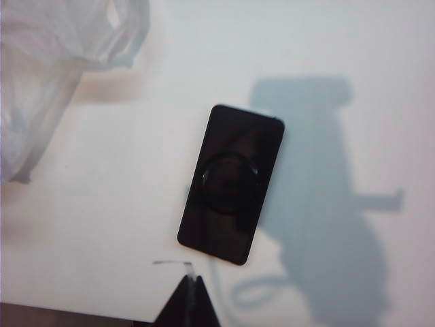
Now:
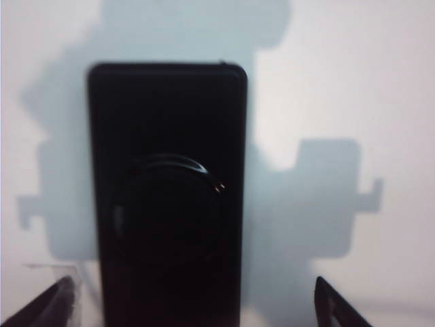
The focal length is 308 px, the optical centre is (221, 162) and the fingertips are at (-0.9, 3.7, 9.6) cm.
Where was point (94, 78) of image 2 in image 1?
[214, 110]
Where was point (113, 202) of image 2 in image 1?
[205, 168]
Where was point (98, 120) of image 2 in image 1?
[210, 128]
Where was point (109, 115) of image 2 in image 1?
[215, 127]
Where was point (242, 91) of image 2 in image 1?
[281, 132]
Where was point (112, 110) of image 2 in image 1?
[217, 126]
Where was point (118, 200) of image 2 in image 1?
[208, 167]
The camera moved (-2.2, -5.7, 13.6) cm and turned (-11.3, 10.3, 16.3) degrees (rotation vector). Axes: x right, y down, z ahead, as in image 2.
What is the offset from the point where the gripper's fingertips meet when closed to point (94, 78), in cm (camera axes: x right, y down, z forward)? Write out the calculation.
In image 1: (214, 110)
Lens distortion: small
Corrected for the turn = (214, 110) rotated by (11.3, -10.3, -16.3) degrees = (132, 56)
Shift in x = 132 - 94 = 38 px
Pixels from centre = 132 - 221 = -89 px
Depth = (focal length · move right - pixels from centre · move ahead) / shift = (308 · (-2.2) - (-89) · 13.6) / 38 = (-677.6 - (-1210.4)) / 38 = 532.8 / 38 = 14.0 cm
Right of the camera = (x - centre x) · depth / focal length = (94 - 221) · 14.0 / 308 = -5.8 cm
Down from the camera = (y - centre y) · depth / focal length = (78 - 162) · 14.0 / 308 = -3.8 cm
From the fingertips = (right, down, depth) - fingertips = (-5.8, -3.8, 14.0) - (-0.9, 3.7, 9.6) = (-4.9, -7.5, 4.4) cm
If I closed now, would that point be between the fingertips? no
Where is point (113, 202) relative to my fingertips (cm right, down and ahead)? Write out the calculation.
In image 1: (205, 168)
Lens distortion: small
Corrected for the turn = (205, 168) rotated by (11.3, -10.3, -16.3) degrees = (142, 119)
Shift in y = 119 - 202 = -83 px
Pixels from centre = 119 - 162 = -43 px
Depth = (focal length · move down - pixels from centre · move ahead) / shift = (308 · (-5.7) - (-43) · 13.6) / (-83) = (-1755.6 - (-584.8)) / (-83) = -1170.8 / (-83) = 14.1 cm
Right of the camera = (x - centre x) · depth / focal length = (113 - 221) · 14.1 / 308 = -4.9 cm
Down from the camera = (y - centre y) · depth / focal length = (202 - 162) · 14.1 / 308 = 1.8 cm
From the fingertips = (right, down, depth) - fingertips = (-4.9, 1.8, 14.1) - (-0.9, 3.7, 9.6) = (-4.0, -1.9, 4.5) cm
If I closed now, would that point be between the fingertips? no
